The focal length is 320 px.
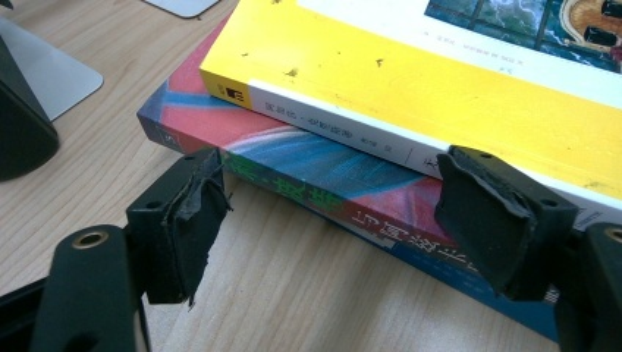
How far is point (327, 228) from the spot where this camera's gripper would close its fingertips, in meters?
0.04

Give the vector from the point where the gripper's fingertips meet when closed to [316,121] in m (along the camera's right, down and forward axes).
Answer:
(-0.008, -0.021, 0.001)

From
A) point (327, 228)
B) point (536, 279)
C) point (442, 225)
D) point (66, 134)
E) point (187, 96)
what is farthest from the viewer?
point (66, 134)

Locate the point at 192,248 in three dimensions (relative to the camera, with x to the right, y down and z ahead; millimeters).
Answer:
(-30, 18, 80)

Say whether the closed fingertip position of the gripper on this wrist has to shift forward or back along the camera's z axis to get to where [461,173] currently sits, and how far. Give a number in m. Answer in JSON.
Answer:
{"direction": "back", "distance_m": 0.031}

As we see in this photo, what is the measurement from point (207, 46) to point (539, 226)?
13.7cm

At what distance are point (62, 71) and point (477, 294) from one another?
26.5cm

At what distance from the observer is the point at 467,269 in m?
0.10

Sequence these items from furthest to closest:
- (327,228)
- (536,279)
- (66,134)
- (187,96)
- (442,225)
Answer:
(66,134), (327,228), (187,96), (442,225), (536,279)

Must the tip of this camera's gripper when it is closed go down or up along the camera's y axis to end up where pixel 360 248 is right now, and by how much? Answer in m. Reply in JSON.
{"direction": "down", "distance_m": 0.031}

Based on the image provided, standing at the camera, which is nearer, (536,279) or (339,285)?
(536,279)

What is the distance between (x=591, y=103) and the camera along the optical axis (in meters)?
0.10

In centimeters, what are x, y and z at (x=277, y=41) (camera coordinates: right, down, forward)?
(-1.2, -5.0, 11.8)

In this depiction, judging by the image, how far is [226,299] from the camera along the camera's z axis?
0.13 meters

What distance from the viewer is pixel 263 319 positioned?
12.9 centimetres

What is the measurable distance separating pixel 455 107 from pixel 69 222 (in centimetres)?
17.4

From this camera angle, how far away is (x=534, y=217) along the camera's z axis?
62 millimetres

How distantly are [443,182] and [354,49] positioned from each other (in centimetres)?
5.9

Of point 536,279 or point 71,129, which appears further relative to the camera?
point 71,129

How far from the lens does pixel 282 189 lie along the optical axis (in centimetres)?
11.9

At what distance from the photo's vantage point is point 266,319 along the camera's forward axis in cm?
12.9

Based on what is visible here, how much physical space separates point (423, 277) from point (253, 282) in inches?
2.89

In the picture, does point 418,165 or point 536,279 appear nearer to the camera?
point 536,279

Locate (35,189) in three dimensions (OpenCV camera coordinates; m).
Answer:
(-0.138, 0.007, 0.158)

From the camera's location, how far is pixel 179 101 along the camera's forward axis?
125 mm

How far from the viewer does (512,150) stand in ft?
0.30

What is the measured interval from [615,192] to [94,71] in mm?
262
